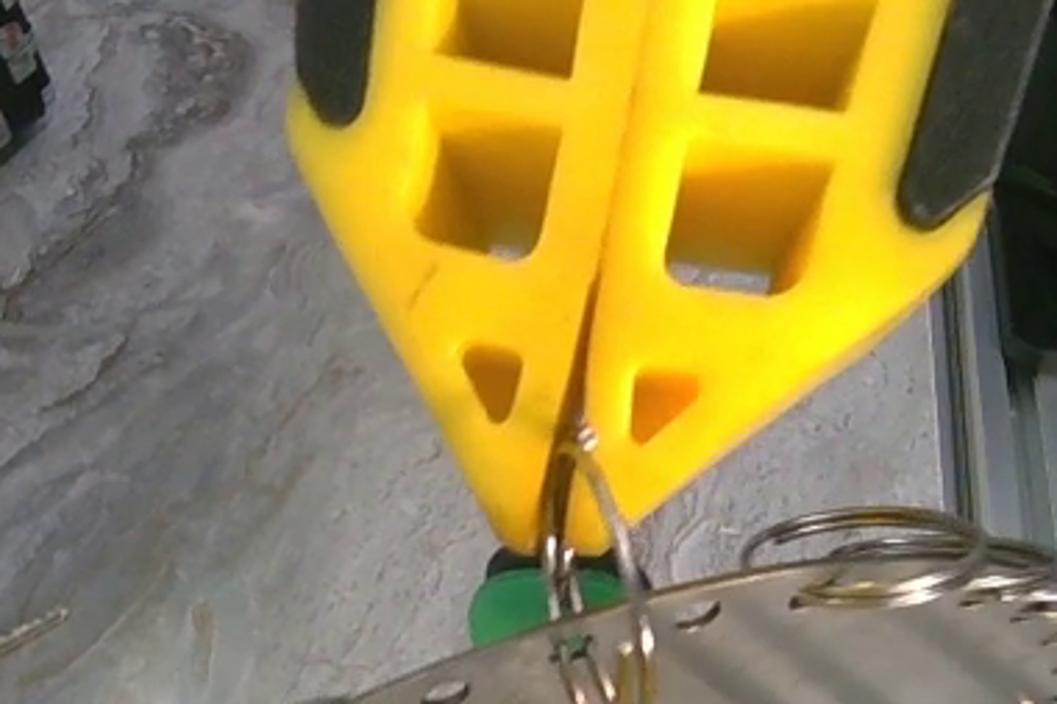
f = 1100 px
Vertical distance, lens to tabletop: 0.251 m
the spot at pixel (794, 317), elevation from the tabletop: 0.196 m
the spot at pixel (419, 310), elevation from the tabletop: 0.196 m
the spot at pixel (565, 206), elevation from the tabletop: 0.203 m
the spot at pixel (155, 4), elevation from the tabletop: 0.000 m
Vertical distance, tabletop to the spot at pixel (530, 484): 0.185 m
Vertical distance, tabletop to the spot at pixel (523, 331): 0.195 m
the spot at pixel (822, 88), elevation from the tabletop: 0.205 m
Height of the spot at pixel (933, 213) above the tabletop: 0.203 m
